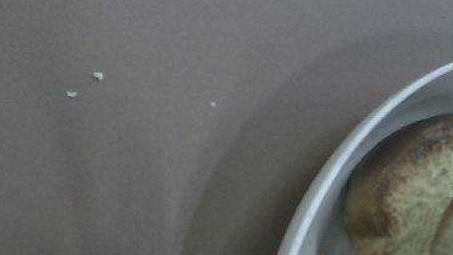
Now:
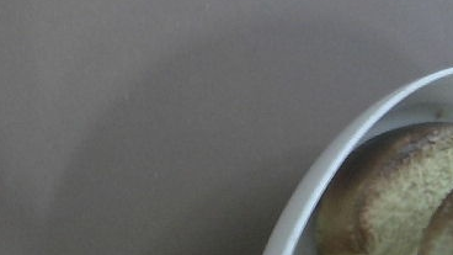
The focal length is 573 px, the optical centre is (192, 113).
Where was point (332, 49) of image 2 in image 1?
out of view
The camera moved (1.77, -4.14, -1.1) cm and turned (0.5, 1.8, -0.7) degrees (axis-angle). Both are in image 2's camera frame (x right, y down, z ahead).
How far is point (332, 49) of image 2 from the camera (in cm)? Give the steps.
In image 1: out of view, so can't triangulate
Depth ~ 21.7 cm
